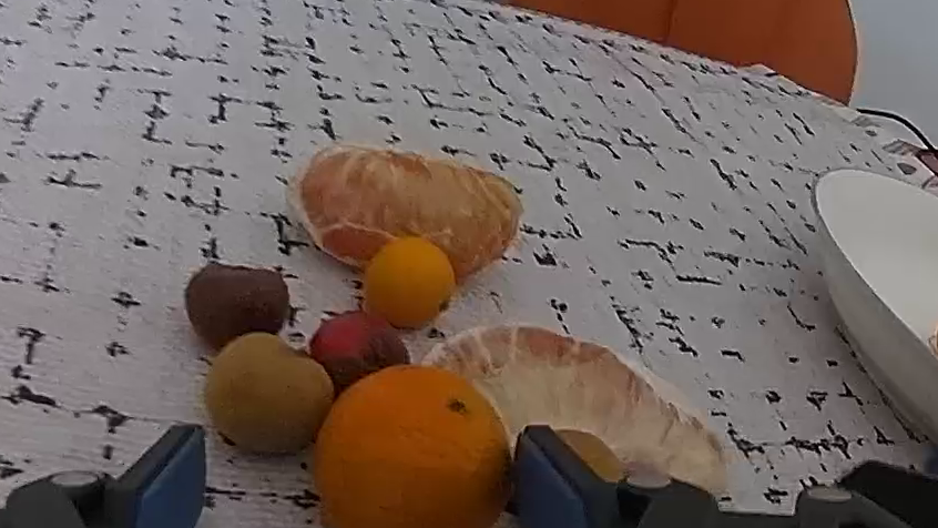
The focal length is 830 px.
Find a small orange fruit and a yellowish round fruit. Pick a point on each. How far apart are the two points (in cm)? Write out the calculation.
Small orange fruit: pixel (413, 449), depth: about 14.6 cm
Yellowish round fruit: pixel (413, 284), depth: about 22.2 cm
Difference across the image: about 2.7 cm
Depth difference = 22.2 - 14.6 = 7.6 cm
Straight-line distance = sqrt(difference across the image^2 + depth difference^2) = sqrt(2.7^2 + 7.6^2) = 8.1 cm
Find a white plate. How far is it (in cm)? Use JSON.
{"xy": [899, 254], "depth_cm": 32.9}
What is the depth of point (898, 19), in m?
1.060
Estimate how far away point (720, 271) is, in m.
0.301
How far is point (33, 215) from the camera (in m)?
0.225
